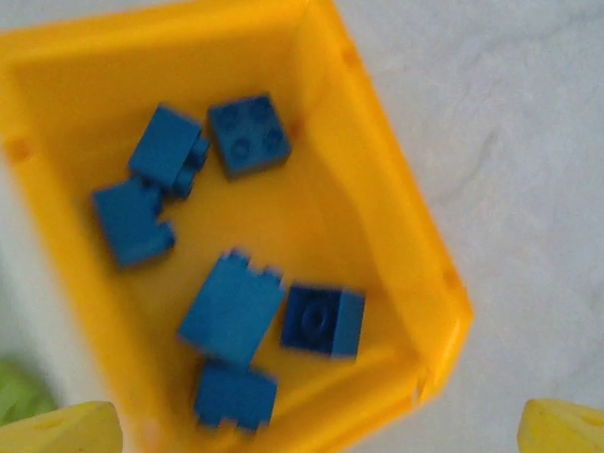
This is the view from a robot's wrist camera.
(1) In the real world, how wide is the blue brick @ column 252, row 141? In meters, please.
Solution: 0.032 meters
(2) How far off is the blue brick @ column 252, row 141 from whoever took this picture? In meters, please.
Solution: 0.197 meters
